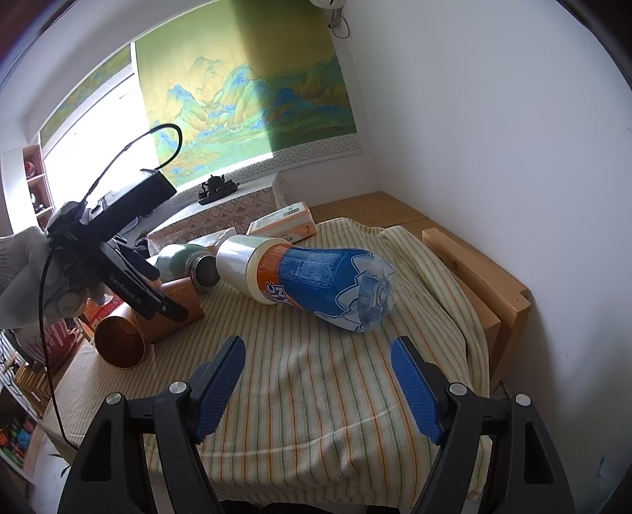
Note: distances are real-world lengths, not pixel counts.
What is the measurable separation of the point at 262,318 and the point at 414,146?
1.16 meters

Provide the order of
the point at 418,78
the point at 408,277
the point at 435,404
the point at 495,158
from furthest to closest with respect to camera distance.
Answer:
1. the point at 418,78
2. the point at 495,158
3. the point at 408,277
4. the point at 435,404

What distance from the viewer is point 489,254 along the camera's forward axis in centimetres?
73.9

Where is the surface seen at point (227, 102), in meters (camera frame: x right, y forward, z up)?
(-0.616, 1.285, 1.180)

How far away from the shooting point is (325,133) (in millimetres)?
1490

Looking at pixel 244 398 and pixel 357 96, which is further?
pixel 357 96

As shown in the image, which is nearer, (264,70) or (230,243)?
(230,243)

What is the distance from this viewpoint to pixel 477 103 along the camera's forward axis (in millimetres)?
502

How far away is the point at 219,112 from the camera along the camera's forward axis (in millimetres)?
1314

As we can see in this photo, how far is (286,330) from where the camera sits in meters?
0.23

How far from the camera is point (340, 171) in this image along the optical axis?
5.381ft

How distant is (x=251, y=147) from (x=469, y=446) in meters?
1.78

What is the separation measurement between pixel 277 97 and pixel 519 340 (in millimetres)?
1770

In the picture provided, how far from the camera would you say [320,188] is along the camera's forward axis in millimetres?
1686

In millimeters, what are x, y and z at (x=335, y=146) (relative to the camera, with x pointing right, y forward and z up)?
(127, 1545, 895)

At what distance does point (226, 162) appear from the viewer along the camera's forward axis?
1510 millimetres

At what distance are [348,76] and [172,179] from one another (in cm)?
148.1

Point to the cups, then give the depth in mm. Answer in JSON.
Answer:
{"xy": [118, 342], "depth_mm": 241}
